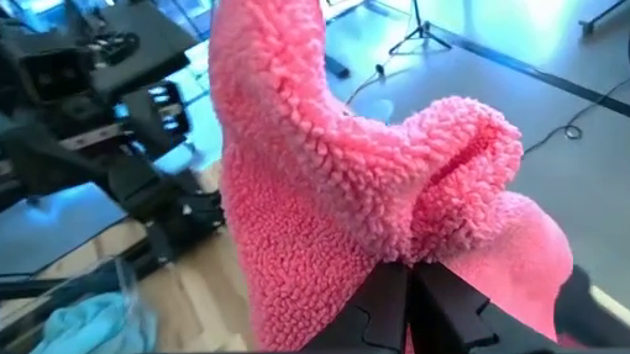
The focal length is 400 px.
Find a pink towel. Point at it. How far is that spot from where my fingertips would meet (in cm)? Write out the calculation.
Where the fingertips would meet: at (412, 268), depth ≈ 10.9 cm
Pink towel: at (356, 193), depth ≈ 10.0 cm
Ahead = object depth - fingertip depth = 10.0 - 10.9 = -0.9 cm
Right of the fingertips ≈ -1.5 cm
Down from the fingertips ≈ -2.0 cm
Distance = sqrt(ahead^2 + right^2 + down^2) = sqrt((-0.9)^2 + (-1.5)^2 + (-2.0)^2) = 2.7 cm
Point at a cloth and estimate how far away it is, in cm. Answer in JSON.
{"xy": [98, 333], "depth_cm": 54.2}
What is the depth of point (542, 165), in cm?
177.6
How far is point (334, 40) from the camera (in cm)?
306.6
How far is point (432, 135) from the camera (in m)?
0.10
